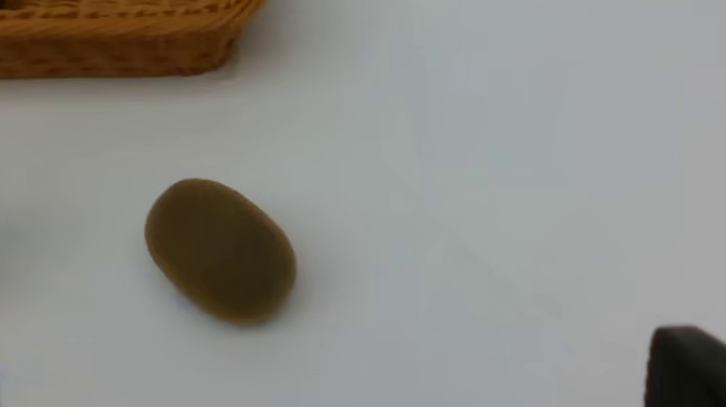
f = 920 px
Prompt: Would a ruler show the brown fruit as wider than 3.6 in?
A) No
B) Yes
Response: A)

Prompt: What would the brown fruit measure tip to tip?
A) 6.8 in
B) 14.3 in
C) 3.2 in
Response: C)

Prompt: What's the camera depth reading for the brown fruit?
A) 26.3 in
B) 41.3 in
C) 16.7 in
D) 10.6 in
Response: C)

